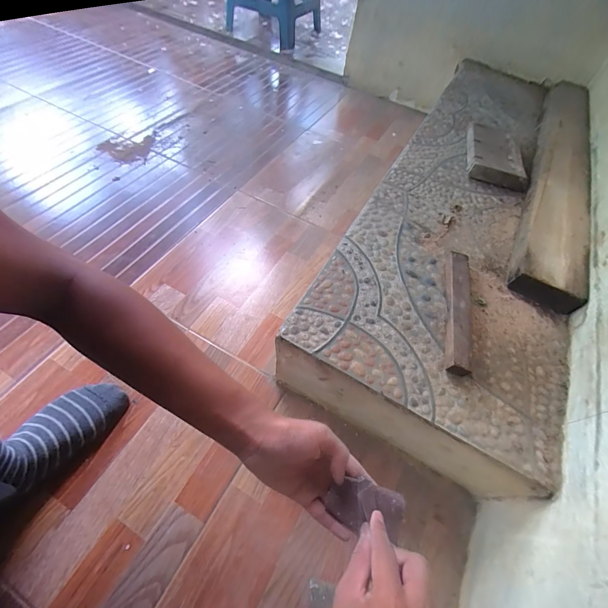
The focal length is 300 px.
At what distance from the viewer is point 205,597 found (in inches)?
15.50

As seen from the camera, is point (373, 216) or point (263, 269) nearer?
point (373, 216)

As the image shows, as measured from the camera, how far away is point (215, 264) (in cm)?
69.7

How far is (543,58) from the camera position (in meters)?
0.949

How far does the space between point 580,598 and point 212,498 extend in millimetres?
424

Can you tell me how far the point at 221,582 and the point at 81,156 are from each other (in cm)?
103.6

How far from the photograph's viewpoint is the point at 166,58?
1.313 m

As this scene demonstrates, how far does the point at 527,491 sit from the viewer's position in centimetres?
35.5

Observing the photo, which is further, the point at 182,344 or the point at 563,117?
the point at 563,117

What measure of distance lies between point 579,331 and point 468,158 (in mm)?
446

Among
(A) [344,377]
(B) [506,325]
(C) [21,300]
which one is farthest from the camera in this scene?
(B) [506,325]

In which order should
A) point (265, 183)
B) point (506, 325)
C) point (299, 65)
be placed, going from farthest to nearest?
point (299, 65) → point (265, 183) → point (506, 325)

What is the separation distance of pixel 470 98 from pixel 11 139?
137.9 centimetres

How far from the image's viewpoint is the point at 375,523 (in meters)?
0.283

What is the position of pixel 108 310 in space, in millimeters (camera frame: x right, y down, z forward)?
(-183, 6, 281)

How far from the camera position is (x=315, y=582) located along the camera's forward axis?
1.334ft

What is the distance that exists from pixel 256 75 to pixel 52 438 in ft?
4.997

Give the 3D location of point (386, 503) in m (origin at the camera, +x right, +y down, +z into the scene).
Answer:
(0.088, 0.210, 0.316)

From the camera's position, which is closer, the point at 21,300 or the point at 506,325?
the point at 21,300

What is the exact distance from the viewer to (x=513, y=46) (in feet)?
3.144

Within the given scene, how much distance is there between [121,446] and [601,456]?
0.623 m

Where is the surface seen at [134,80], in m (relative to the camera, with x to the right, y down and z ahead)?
(-0.630, -0.828, 1.110)

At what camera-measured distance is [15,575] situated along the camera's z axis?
38.8cm
